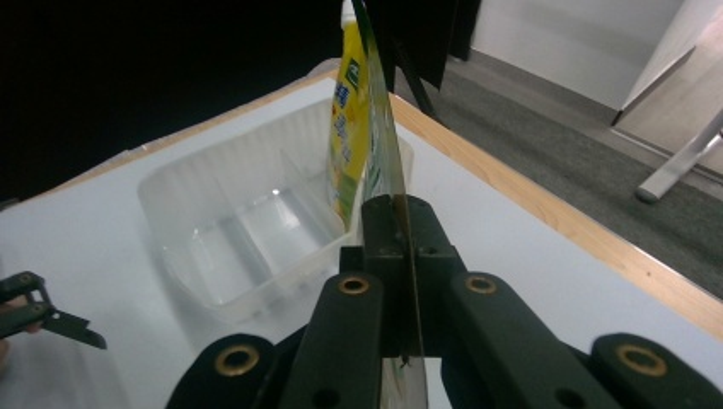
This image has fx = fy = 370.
point column 132, row 69 distance from viewpoint (cm): 113.4
sensor-to-point column 522, row 246 distance (cm): 38.7
camera distance point column 485, row 17 minus point column 297, row 387 (cm): 168.4
real distance point column 510, row 181 to point column 522, row 246 (cm): 11.7
distance point column 485, row 17 to point column 132, row 69 (cm): 149.3
